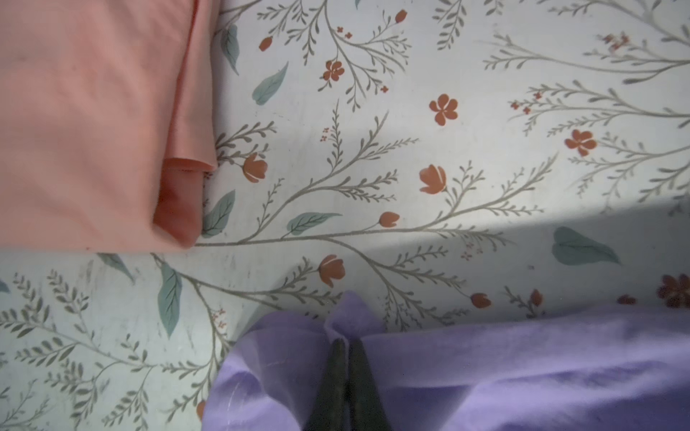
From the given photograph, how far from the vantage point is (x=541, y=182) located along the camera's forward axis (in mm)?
131

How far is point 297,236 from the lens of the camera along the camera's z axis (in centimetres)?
14.0

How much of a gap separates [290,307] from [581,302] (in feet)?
0.496

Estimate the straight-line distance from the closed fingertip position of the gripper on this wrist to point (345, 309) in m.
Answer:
0.033

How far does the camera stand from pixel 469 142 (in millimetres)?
137

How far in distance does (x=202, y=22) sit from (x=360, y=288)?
16.5 centimetres

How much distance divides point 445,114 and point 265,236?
4.88 inches

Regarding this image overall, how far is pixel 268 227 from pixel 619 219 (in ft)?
0.616

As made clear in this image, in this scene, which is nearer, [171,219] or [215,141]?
[171,219]

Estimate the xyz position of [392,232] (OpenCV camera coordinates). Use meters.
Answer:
(0.026, 0.009, 0.135)

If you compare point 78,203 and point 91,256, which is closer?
point 78,203

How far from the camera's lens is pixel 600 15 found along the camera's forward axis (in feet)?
0.452

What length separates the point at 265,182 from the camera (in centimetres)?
14.6

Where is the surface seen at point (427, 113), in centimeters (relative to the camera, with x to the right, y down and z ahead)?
(4.8, -5.6, 14.1)

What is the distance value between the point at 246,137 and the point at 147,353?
132mm

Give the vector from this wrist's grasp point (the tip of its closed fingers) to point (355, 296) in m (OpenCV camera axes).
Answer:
(0.006, -0.010, 0.037)

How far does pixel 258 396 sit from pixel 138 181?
0.115 meters

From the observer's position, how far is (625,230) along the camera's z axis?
12.4cm

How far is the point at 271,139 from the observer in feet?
0.488

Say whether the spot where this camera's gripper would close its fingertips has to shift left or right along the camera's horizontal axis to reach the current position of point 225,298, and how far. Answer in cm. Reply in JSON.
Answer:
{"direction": "left", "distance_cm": 6.8}

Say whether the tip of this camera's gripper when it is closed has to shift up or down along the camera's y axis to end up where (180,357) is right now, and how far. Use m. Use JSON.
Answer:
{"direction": "down", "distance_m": 0.025}

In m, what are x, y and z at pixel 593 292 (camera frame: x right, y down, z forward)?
(0.126, 0.036, 0.122)

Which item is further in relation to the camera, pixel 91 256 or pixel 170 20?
pixel 91 256

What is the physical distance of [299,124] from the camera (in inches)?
5.83

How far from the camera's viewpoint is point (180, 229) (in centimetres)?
13.2
